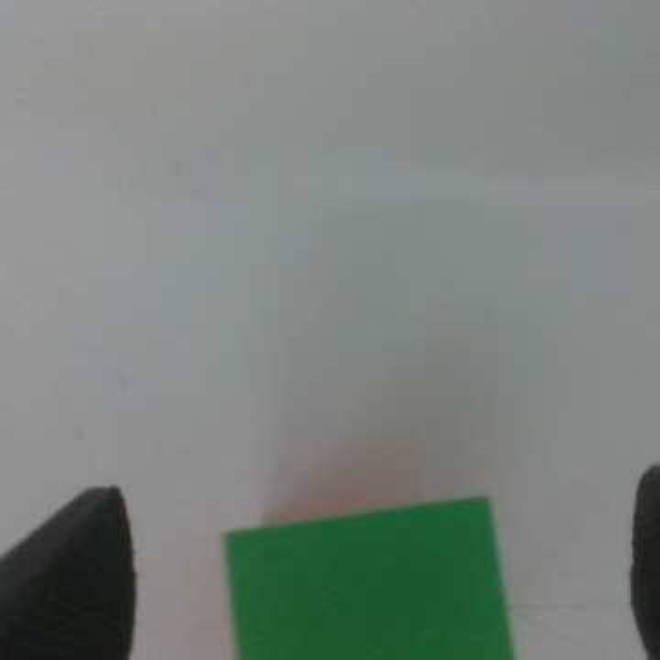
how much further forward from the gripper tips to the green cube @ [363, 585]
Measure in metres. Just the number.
0.017

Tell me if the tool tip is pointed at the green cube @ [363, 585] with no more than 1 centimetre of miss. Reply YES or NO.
NO

